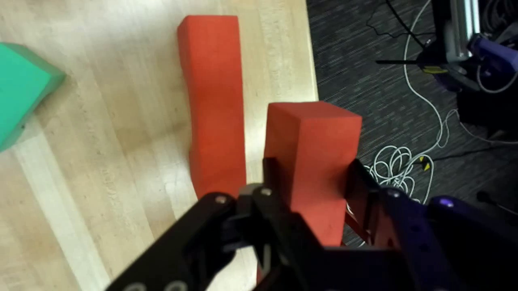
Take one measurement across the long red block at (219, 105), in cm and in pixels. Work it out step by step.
Real size ~ 3.8 cm
Endpoints: (190, 107), (242, 104)
Apparent size = sqrt((242 - 190)**2 + (107 - 104)**2) = 52 px
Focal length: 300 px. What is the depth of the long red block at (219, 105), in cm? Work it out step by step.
Distance = focal length * real size / apparent size = 300 * 3.8 / 52 = 21.9 cm
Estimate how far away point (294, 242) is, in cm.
8.8
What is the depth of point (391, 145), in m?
1.682
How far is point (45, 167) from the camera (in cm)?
25.7
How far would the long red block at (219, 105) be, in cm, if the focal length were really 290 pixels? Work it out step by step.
Distance = focal length * real size / apparent size = 290 * 3.8 / 52 = 21.2 cm
